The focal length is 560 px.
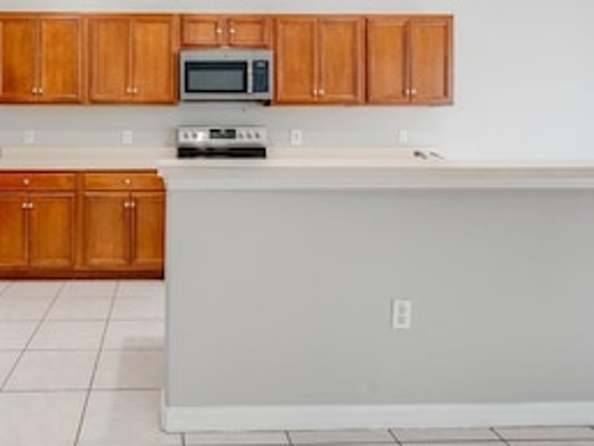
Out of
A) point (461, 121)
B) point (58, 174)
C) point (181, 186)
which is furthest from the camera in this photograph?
point (461, 121)

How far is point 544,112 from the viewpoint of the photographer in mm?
5610

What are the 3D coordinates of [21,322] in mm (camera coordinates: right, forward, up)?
(-1730, 3378, -624)

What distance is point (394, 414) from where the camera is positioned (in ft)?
8.59

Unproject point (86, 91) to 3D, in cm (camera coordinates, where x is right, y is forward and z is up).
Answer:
(-176, 433, 109)

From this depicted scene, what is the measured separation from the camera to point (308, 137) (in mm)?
5110

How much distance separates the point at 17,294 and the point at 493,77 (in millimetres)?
4472

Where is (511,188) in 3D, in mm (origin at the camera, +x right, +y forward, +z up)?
(838, 2582, 175)

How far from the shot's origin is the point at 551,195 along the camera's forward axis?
264 cm

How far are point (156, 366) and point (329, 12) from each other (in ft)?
11.2

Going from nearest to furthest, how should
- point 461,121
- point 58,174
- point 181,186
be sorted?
point 181,186, point 58,174, point 461,121

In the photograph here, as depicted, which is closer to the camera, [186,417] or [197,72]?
[186,417]

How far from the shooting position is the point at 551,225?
268 cm

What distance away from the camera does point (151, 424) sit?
7.98 feet

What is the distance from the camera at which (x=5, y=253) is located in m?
4.10

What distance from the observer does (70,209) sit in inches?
165

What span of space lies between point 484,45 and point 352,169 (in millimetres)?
3622

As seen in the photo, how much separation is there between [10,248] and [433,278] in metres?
3.15

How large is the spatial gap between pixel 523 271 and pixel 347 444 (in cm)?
101

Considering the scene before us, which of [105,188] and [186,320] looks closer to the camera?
[186,320]

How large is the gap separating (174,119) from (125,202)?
0.94 meters

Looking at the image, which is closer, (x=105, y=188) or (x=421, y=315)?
(x=421, y=315)

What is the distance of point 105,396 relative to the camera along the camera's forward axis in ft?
8.55
